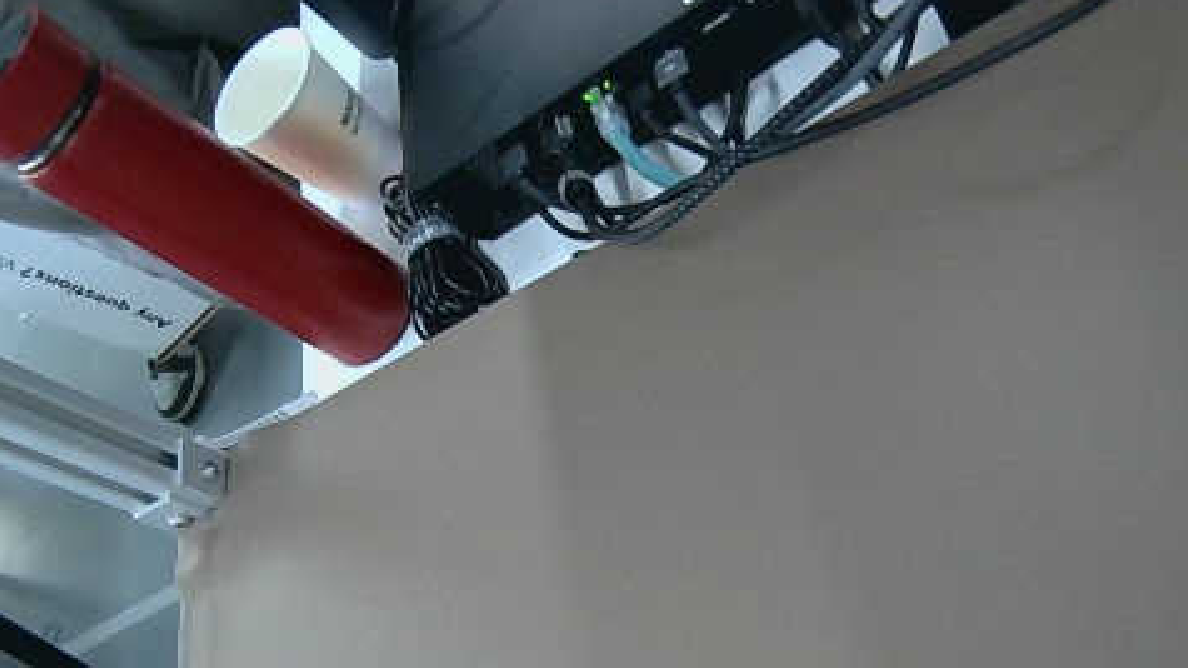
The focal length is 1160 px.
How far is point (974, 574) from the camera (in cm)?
32.9
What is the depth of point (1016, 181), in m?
0.365
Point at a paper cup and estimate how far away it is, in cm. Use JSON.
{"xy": [283, 108], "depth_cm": 59.0}
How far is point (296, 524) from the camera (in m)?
0.499
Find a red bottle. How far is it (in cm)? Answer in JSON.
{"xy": [56, 113], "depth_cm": 46.1}
